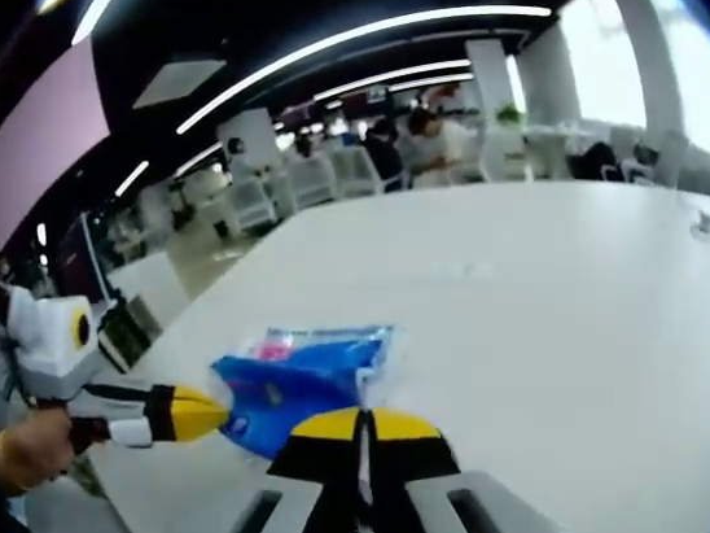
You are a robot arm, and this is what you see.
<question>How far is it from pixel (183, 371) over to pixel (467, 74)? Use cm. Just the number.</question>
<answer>612.8</answer>
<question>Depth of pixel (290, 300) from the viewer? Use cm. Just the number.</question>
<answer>53.7</answer>
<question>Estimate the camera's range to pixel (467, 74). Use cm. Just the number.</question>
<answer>419.6</answer>
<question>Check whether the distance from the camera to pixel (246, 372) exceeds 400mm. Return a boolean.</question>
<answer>False</answer>
